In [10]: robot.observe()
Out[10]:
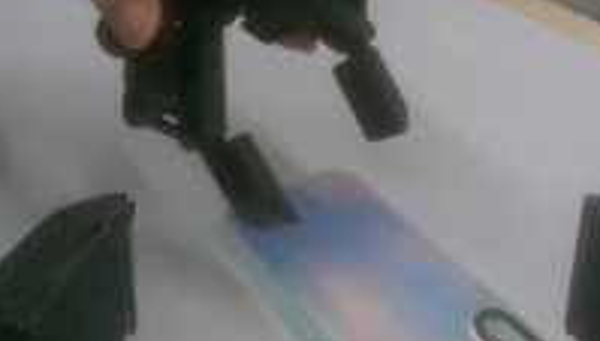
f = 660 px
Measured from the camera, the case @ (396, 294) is 27.5 cm away.
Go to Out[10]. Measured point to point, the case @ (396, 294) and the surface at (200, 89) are 11.9 cm apart.
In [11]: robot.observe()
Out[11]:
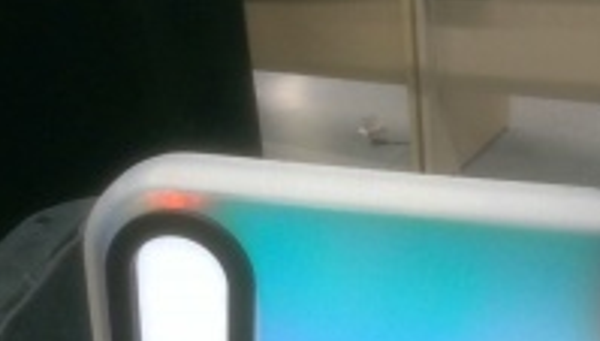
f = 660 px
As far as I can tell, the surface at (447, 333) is 7.7 cm from the camera.
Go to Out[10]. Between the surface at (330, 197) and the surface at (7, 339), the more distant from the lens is the surface at (330, 197).
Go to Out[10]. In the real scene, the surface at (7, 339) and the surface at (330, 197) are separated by 26.7 cm, point to point.
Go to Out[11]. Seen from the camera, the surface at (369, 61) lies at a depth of 184.7 cm.
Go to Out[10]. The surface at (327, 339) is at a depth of 25.2 cm.
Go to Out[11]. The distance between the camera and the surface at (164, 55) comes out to 153.6 cm.
